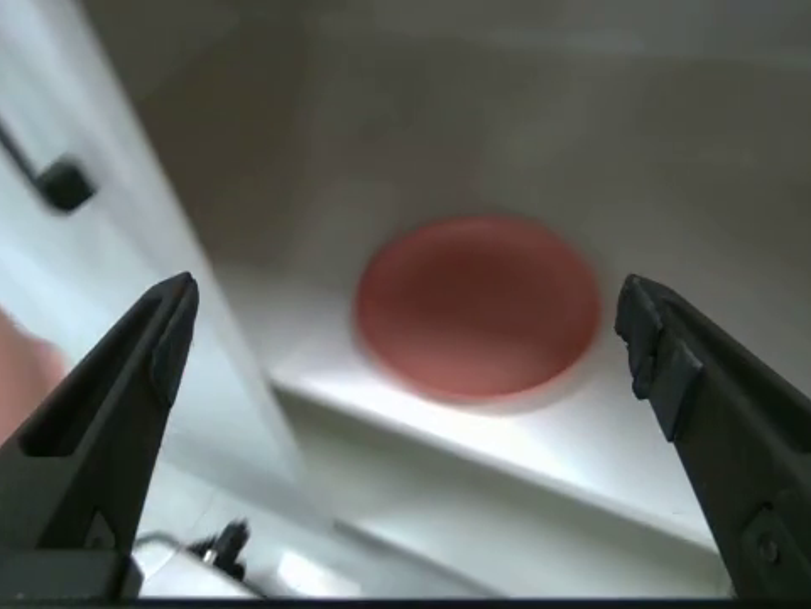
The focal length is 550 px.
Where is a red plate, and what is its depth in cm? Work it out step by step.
Position in the image: (478, 298)
Edges: (355, 308), (598, 308)
Apparent size = 598 − 355 = 243 px
Physical size ≈ 15.4 cm
Distance from the camera = focal length × physical size ÷ apparent size = 550 × 15.4 ÷ 243 = 34.9 cm
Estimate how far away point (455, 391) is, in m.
0.33
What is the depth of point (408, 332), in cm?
35.4
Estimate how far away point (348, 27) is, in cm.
64.4
